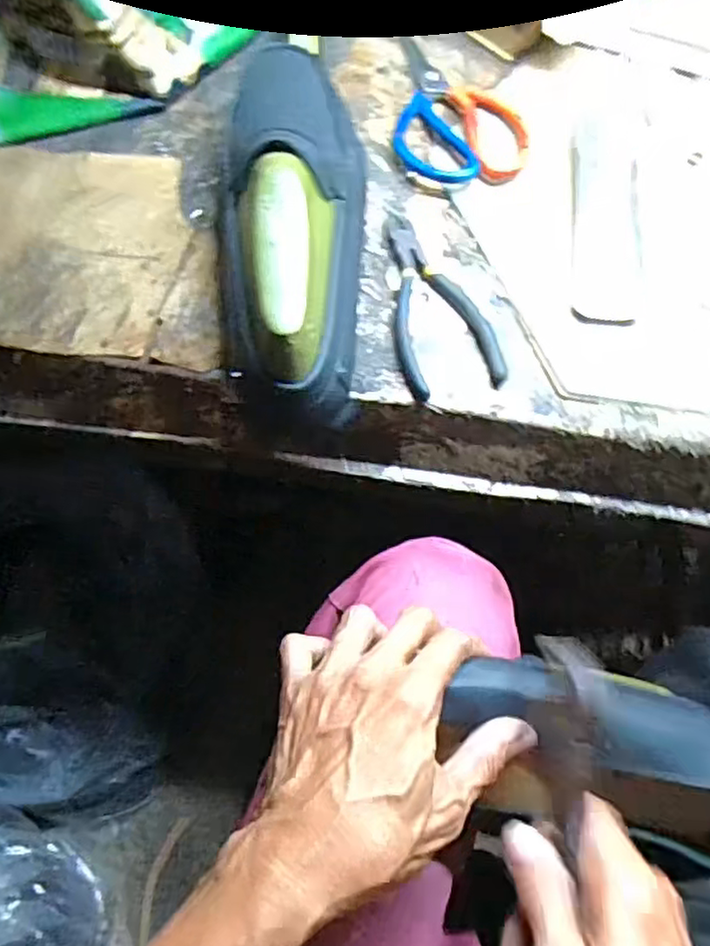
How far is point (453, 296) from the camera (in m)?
0.47
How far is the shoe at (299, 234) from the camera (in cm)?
44.3
